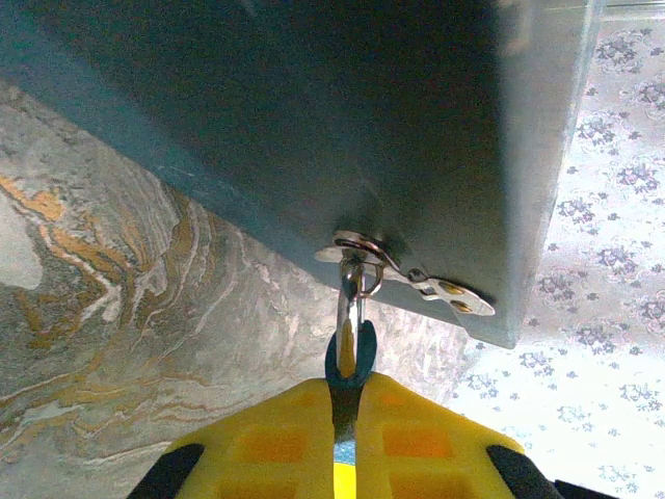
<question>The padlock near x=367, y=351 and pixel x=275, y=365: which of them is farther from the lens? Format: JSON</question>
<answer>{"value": "pixel x=275, y=365"}</answer>
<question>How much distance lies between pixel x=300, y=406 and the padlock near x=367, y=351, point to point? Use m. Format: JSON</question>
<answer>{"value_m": 0.024}</answer>
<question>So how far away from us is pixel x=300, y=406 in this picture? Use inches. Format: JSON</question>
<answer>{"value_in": 3.0}</answer>
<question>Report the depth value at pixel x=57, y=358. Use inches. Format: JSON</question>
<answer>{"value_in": 3.1}</answer>
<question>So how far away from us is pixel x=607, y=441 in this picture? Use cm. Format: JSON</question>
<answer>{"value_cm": 55.7}</answer>
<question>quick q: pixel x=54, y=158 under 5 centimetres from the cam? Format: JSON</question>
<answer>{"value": false}</answer>
